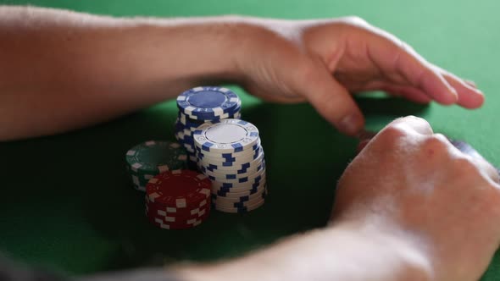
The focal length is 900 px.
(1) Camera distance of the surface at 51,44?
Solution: 0.608 meters
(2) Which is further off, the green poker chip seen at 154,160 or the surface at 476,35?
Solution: The surface at 476,35
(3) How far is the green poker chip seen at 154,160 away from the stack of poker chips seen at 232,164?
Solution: 0.052 meters
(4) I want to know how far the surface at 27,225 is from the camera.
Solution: 0.509 meters
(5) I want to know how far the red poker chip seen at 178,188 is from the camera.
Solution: 0.532 meters
